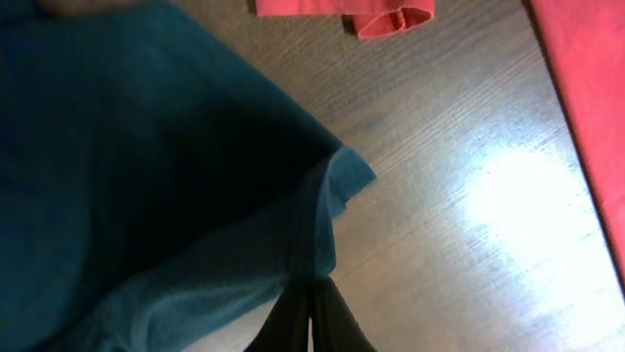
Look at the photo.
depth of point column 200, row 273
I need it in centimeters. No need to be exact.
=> approx. 21 centimeters
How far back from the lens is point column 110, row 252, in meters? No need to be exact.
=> approx. 0.22 meters
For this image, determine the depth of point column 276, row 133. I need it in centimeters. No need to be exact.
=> approx. 20 centimeters
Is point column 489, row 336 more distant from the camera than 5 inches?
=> yes
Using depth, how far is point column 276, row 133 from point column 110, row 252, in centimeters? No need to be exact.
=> approx. 15 centimeters
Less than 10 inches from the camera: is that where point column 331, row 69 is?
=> yes
